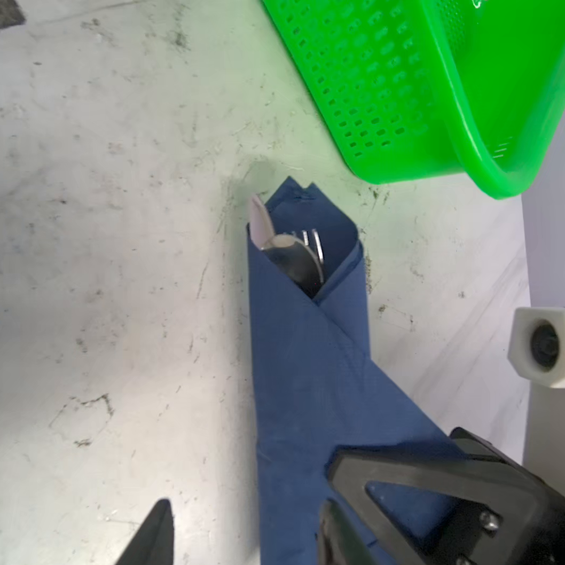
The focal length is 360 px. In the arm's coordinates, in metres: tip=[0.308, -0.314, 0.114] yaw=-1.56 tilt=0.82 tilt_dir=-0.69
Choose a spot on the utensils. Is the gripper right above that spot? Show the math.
Utensils: at (293, 260)
Going straight down, the gripper lands at: (132, 454)
Error right in the image: about 0.064 m
Error up in the image: about 0.087 m
Image right, in the arm's axes = (cos(yaw), sin(yaw)) = (cos(-1.56), sin(-1.56)) = (0.011, -1.000)
Image up, in the arm's axes = (-sin(yaw), cos(yaw)) = (1.000, 0.011)
Move = error right * image right + error up * image up = 0.064 * (0.011, -1.000) + 0.087 * (1.000, 0.011) = (0.088, -0.063) m
New position = tip + move = (0.308, -0.314) + (0.088, -0.063) = (0.396, -0.377) m
Distance to move = sqrt(0.088^2 + (-0.063)^2) = 0.108 m
Lined up (within 0.02 m)? 0.108 >= 0.02, so no
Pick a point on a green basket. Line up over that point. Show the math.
Green basket: at (412, 83)
Going straight down, the gripper lands at: (132, 454)
Error right in the image: about 0.116 m
Error up in the image: about 0.178 m
Image right, in the arm's axes = (cos(yaw), sin(yaw)) = (cos(-1.56), sin(-1.56)) = (0.011, -1.000)
Image up, in the arm's axes = (-sin(yaw), cos(yaw)) = (1.000, 0.011)
Move = error right * image right + error up * image up = 0.116 * (0.011, -1.000) + 0.178 * (1.000, 0.011) = (0.179, -0.114) m
New position = tip + move = (0.308, -0.314) + (0.179, -0.114) = (0.487, -0.428) m
Distance to move = sqrt(0.179^2 + (-0.114)^2) = 0.212 m
Lined up already (within 0.02 m)? 0.212 >= 0.02, so no
